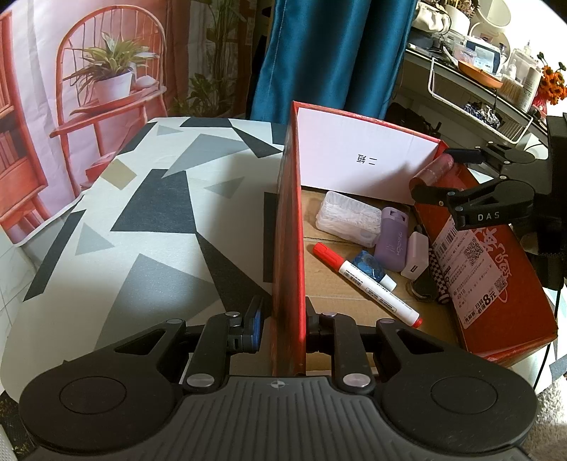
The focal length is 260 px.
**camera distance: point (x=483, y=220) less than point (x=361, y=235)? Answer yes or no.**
Yes.

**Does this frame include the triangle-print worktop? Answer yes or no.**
Yes.

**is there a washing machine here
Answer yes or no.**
No.

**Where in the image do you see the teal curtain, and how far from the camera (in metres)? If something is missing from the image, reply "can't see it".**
(x=332, y=53), 0.428 m

